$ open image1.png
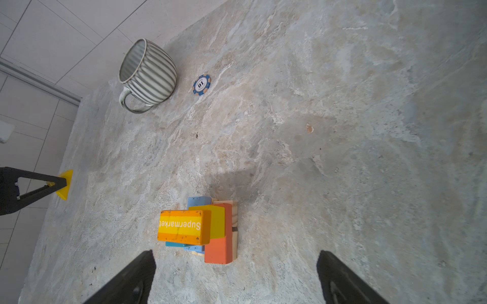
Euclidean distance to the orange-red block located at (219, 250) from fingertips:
102 mm.
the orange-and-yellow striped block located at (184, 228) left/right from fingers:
Left: 46 mm.
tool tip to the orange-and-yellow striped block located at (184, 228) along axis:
58 mm.
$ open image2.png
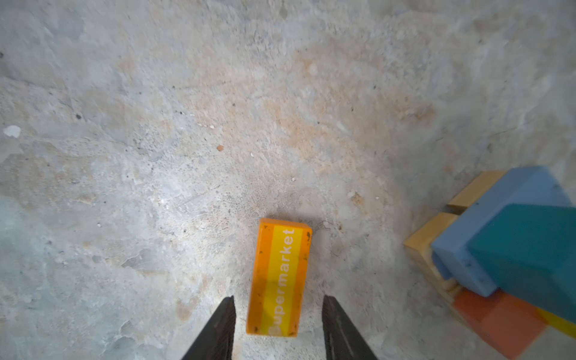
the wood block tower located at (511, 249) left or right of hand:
Right.
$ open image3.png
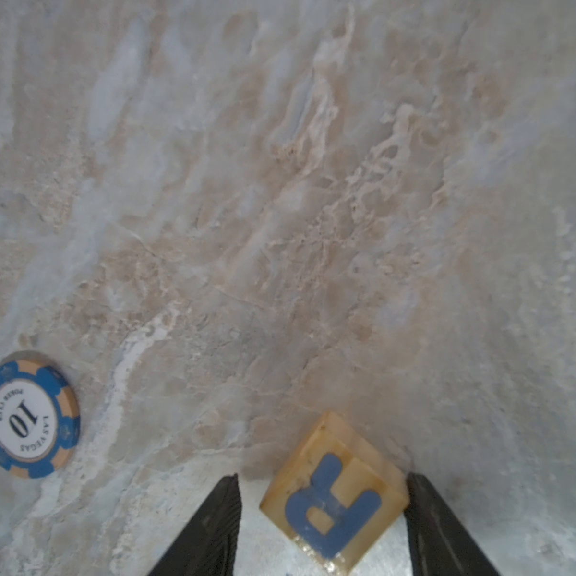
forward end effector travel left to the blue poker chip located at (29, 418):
26 mm.
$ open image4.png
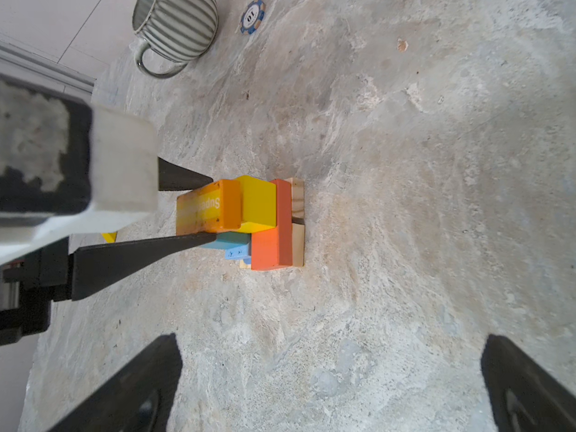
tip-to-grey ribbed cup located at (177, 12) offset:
Left: 170 mm, up: 84 mm, forward: 340 mm.
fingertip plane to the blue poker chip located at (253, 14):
338 mm.
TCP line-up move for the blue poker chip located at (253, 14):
Left: 83 mm, up: 81 mm.
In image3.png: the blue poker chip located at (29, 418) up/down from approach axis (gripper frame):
Up: 4 mm.
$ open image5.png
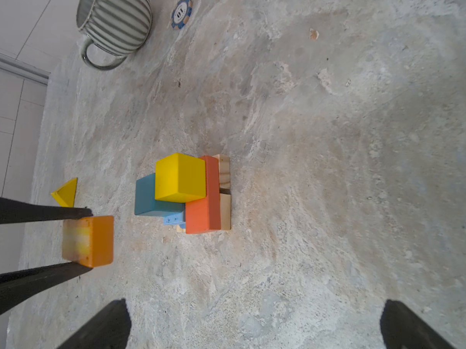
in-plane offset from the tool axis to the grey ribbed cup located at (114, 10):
Left: 176 mm, up: 107 mm.
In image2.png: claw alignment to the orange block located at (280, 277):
Right: 3 mm, up: 4 mm.
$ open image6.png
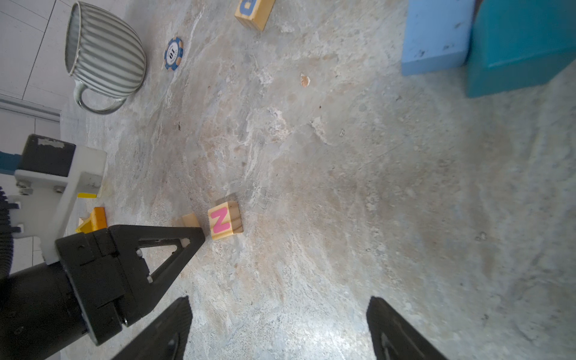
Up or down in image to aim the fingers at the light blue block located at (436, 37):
Up.
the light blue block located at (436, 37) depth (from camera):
109 mm.
